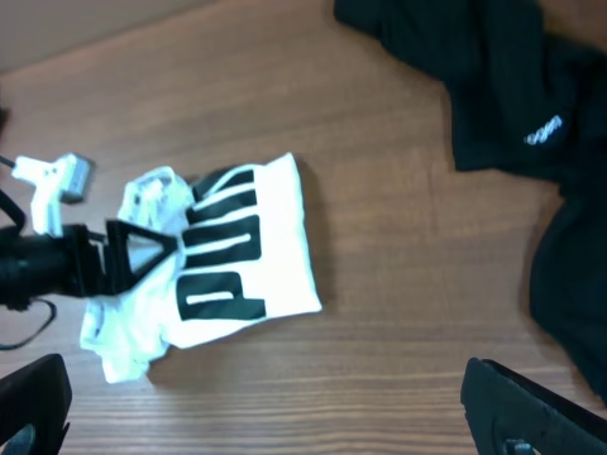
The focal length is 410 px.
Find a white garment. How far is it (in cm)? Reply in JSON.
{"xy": [234, 282], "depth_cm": 38.7}
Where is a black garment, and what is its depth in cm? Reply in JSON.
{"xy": [565, 121], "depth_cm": 33.2}
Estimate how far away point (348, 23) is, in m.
0.486
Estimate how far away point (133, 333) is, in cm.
40.5
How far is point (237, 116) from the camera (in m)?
0.504
